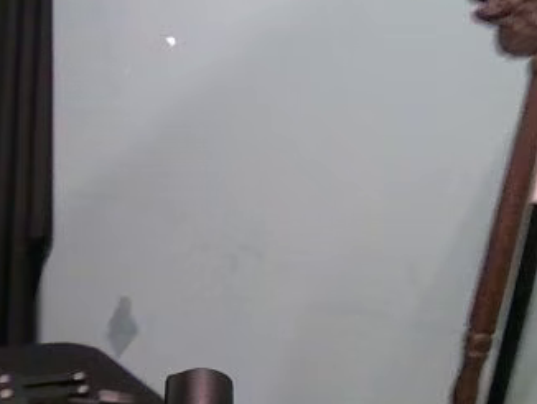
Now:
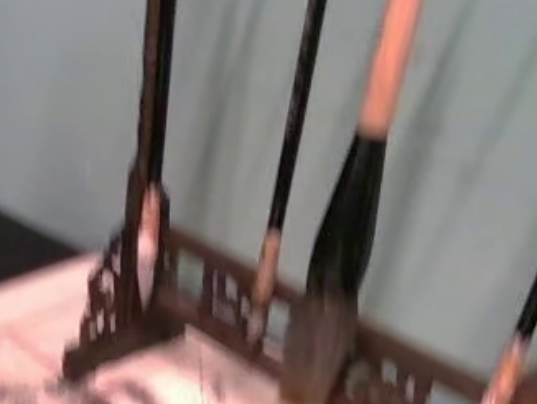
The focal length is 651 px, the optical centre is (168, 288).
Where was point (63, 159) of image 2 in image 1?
[302, 403]
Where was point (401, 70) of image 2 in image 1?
out of view
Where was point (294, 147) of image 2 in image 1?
out of view
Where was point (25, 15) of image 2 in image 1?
[278, 250]
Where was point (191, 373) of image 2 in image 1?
out of view
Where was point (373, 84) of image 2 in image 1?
out of view
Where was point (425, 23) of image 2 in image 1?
out of view
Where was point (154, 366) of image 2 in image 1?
out of view
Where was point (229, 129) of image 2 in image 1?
out of view
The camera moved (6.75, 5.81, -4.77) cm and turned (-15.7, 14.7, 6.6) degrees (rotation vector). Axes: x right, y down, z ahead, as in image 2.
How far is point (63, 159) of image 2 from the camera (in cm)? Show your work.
Same point in image 1: (302, 403)
Lens distortion: small
Corrected for the turn = (302, 403) rotated by (15.7, -14.7, -6.6) degrees = (134, 216)
Disparity in x = 134 - 63 = 71 px
Pixels from centre = 134 - 168 = -34 px
Depth = (focal length * move right - pixels from centre * move ahead) / disparity = (651 * 6.75 - (-34) * (-4.77)) / 71 = (4394.25 - 162.18) / 71 = 4232.07 / 71 = 59.6 cm
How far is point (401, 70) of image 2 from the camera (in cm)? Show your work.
Same point in image 1: out of view, so can't triangulate
Depth ~ 24.7 cm
